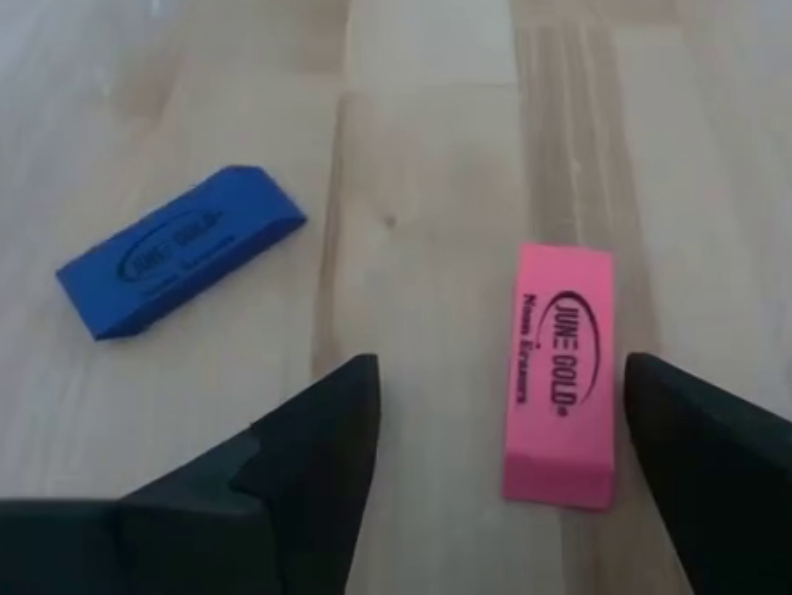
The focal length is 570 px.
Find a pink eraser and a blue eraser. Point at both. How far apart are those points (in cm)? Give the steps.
Pink eraser: at (560, 375), depth ~ 10.3 cm
Blue eraser: at (182, 277), depth ~ 11.7 cm
Offset in the image plane ~ 7.7 cm
Depth offset = 11.7 - 10.3 = 1.4 cm
Total distance = sqrt(offset in the image plane**2 + depth offset**2) = sqrt(7.7**2 + 1.4**2) = 7.8 cm
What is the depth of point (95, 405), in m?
0.11
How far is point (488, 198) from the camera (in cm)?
12.9
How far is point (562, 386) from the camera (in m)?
0.10
